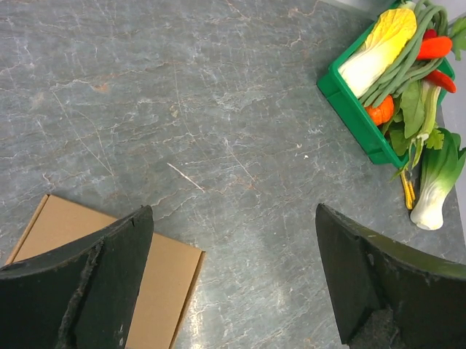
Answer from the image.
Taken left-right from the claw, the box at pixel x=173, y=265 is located 78 millimeters left.
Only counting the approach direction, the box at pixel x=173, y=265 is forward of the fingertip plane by 64 millimeters.
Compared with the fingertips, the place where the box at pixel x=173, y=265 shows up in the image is lower.
